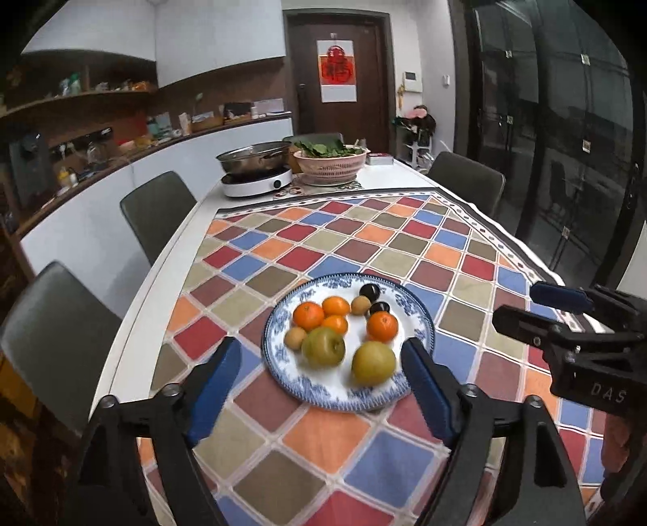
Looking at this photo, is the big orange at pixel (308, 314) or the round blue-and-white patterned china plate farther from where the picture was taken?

The big orange.

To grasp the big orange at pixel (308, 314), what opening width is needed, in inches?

Approximately 1.4 in.

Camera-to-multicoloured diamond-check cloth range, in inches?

Approximately 7.7 in.

